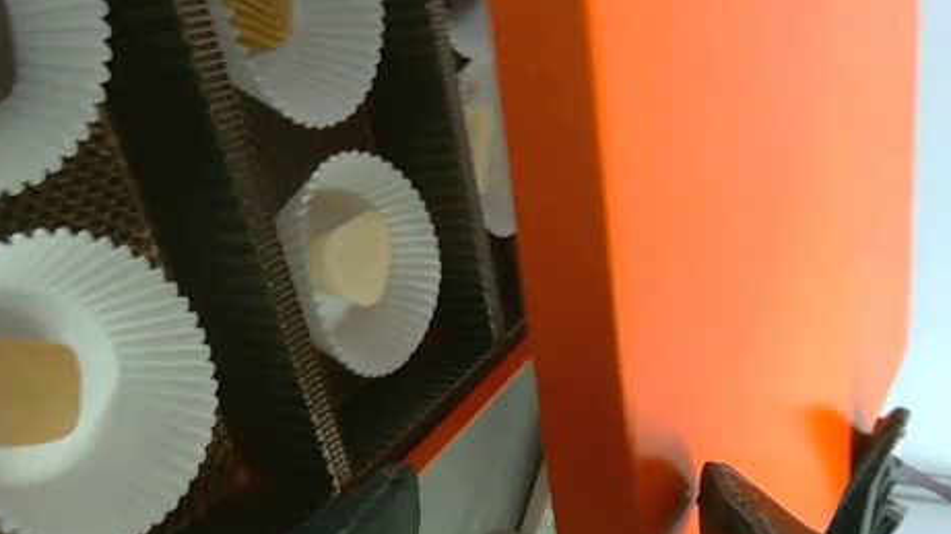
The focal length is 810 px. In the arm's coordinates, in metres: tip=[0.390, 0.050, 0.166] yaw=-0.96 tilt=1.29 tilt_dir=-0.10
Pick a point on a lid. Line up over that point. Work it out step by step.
Lid: pixel (708, 42)
Where the gripper would land: (90, 443)
Error right in the picture ≈ 0.002 m
Error up in the picture ≈ 0.077 m
Picture right, in the arm's axes = (cos(yaw), sin(yaw)) = (cos(-0.96), sin(-0.96)) = (0.574, -0.819)
Picture up, in the arm's axes = (-sin(yaw), cos(yaw)) = (0.819, 0.574)
Move = error right × picture right + error up × picture up = 0.002 × (0.574, -0.819) + 0.077 × (0.819, 0.574) = (0.064, 0.043) m
Goal = tip + move = (0.390, 0.050) + (0.064, 0.043) = (0.454, 0.093) m
Distance to move = √(0.064² + 0.043²) = 0.077 m
Already lined up (within 0.02 m)? 0.077 ≥ 0.02, so no
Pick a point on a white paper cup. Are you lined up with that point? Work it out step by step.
White paper cup: pixel (83, 491)
Where the gripper would land: (90, 443)
Error right in the picture ≈ -0.004 m
Error up in the picture ≈ -0.012 m
Picture right, in the arm's axes = (cos(yaw), sin(yaw)) = (cos(-0.96), sin(-0.96)) = (0.574, -0.819)
Picture up, in the arm's axes = (-sin(yaw), cos(yaw)) = (0.819, 0.574)
Move = error right × picture right + error up × picture up = -0.004 × (0.574, -0.819) + (-0.012) × (0.819, 0.574) = (-0.012, -0.004) m
Goal = tip + move = (0.390, 0.050) + (-0.012, -0.004) = (0.378, 0.046) m
Distance to move = √((-0.012)² + (-0.004)²) = 0.013 m
Lined up (within 0.02 m)? 0.013 < 0.02, so yes
